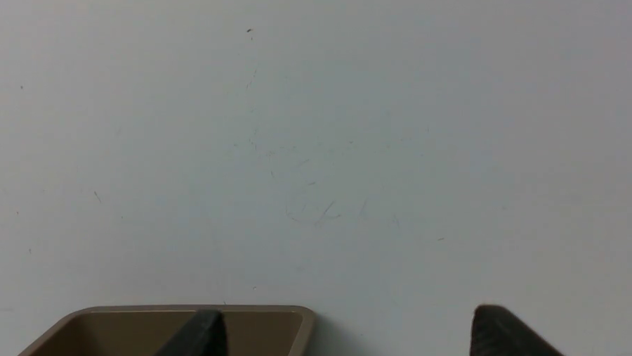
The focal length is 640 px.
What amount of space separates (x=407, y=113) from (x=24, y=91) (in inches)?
16.18

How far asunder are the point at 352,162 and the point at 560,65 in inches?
8.58

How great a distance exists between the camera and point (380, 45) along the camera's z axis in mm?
611

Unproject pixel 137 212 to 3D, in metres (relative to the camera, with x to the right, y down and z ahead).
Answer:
(-0.201, 0.039, 0.719)

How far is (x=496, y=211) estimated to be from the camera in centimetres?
64.0

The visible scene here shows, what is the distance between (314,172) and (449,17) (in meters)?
0.203

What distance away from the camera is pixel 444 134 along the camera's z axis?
0.626 meters

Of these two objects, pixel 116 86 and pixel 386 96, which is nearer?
pixel 386 96

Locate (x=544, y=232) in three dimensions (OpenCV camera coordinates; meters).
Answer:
(0.230, 0.055, 0.637)

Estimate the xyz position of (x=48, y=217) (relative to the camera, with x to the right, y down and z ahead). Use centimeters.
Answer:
(-30.9, 4.5, 74.2)

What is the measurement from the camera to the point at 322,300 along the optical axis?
0.708 meters

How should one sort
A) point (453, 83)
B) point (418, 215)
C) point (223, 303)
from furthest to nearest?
point (223, 303) → point (418, 215) → point (453, 83)

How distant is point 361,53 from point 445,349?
334 millimetres

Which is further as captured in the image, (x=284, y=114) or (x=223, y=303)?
(x=223, y=303)

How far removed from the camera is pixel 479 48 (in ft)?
1.951

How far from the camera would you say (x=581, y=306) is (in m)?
0.653

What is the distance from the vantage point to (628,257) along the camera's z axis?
0.629 metres

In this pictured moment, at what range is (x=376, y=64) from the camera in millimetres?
618

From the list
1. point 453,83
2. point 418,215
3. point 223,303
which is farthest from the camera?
point 223,303

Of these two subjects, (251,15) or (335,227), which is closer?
(251,15)

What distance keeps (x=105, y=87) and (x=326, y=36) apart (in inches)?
9.55

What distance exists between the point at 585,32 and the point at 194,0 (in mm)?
368

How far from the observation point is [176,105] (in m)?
0.669
